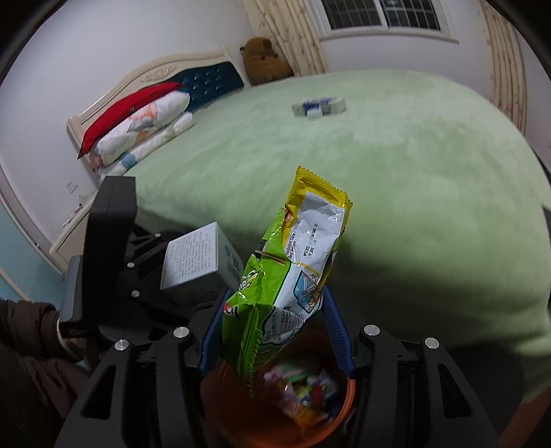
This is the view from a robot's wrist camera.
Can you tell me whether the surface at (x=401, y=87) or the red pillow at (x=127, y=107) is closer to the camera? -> the surface at (x=401, y=87)
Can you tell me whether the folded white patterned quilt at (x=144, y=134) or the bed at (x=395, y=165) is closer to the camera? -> the bed
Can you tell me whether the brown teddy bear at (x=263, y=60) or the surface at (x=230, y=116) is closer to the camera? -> the surface at (x=230, y=116)
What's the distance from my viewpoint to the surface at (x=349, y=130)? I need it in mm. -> 286 millimeters
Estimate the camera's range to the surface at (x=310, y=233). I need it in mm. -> 111 millimeters
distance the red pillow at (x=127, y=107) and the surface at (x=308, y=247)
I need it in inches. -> 50.4 inches
